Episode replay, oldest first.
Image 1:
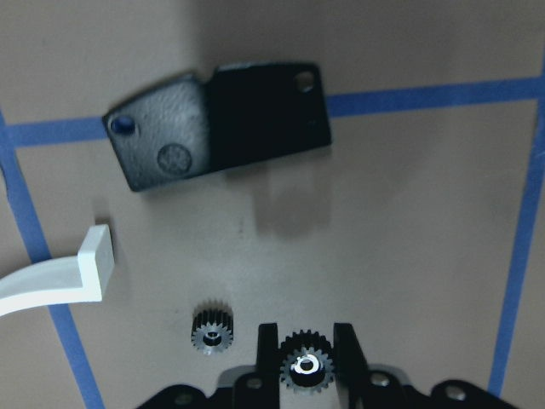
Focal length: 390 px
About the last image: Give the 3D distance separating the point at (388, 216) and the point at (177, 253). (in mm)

102 millimeters

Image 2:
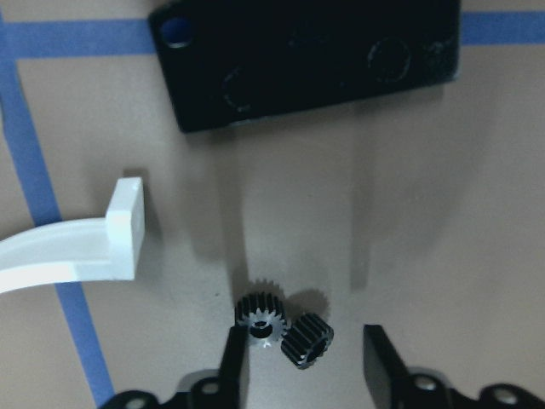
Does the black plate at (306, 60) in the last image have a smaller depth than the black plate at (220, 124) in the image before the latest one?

yes

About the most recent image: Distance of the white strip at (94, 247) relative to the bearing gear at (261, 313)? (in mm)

69 millimeters

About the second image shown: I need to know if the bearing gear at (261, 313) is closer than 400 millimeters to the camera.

yes

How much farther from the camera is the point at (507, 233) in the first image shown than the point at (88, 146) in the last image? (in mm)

67 millimeters

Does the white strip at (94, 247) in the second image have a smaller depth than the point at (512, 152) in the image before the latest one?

yes

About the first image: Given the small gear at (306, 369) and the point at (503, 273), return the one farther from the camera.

the point at (503, 273)

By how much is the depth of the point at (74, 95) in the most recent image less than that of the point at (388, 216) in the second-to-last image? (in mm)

65 millimeters

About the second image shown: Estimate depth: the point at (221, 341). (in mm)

177 millimeters

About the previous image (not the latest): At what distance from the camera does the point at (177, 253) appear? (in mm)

188 millimeters

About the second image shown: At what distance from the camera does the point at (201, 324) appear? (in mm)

171 millimeters

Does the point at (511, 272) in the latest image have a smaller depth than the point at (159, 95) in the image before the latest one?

no

